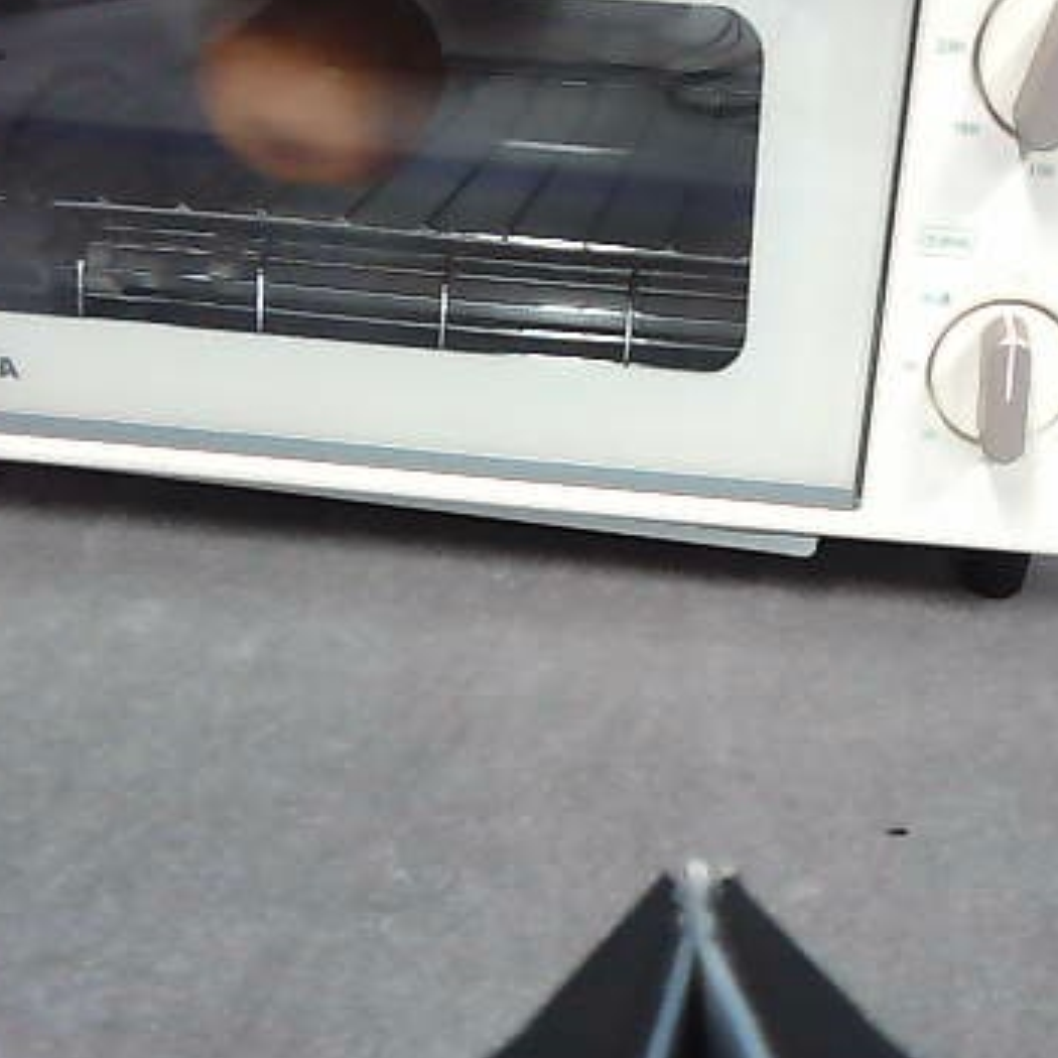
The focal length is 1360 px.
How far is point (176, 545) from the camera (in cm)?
39.9
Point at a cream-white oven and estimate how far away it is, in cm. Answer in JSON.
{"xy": [720, 231], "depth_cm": 33.3}
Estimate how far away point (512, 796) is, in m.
0.318
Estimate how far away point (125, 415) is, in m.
0.377
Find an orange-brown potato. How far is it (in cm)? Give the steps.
Position in the image: (324, 86)
Edge pixels: (201, 84), (439, 84)
Size in pixels = 439 - 201 = 238 px
True size ≈ 5.8 cm
Depth = focal length · true size / size in pixels = 1360 · 5.8 / 238 = 33.1 cm
